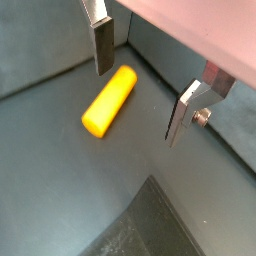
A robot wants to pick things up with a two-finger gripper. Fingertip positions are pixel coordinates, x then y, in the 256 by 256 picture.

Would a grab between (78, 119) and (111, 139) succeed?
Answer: No

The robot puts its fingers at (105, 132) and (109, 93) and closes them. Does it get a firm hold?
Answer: No

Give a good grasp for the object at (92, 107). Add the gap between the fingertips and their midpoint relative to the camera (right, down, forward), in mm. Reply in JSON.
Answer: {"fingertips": [[92, 94], [129, 122]], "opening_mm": 70, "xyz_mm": [-22, -24, 233]}

